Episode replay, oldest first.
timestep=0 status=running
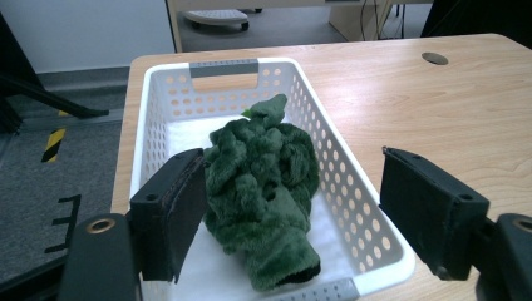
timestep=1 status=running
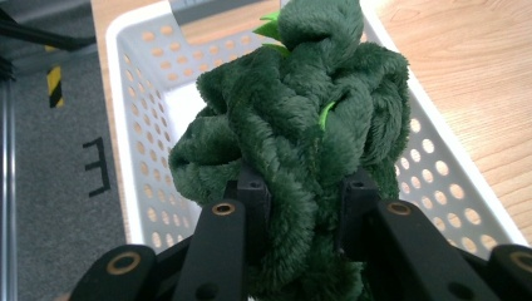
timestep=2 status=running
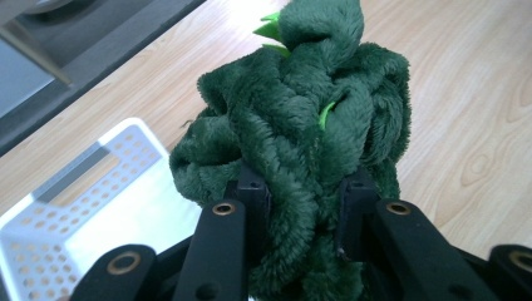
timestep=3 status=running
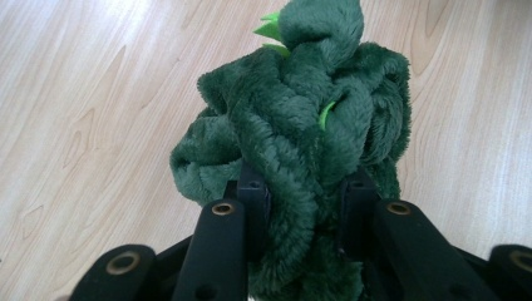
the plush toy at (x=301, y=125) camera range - 7.6 cm
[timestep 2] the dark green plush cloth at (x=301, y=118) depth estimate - 7.4 cm
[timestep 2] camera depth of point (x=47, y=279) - 25.9 cm
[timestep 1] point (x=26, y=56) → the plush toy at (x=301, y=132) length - 142.9 cm
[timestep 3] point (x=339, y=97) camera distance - 8.0 cm
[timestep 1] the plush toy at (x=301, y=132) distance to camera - 7.5 cm
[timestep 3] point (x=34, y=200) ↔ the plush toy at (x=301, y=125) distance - 28.4 cm
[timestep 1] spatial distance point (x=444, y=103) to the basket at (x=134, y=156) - 24.3 cm
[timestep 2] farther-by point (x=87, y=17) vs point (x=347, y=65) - 130.4 cm
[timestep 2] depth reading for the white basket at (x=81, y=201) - 29.8 cm
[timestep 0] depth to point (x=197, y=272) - 22.4 cm
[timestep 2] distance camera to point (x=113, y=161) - 30.9 cm
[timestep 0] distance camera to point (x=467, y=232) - 6.9 cm
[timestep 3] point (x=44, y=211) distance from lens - 24.3 cm
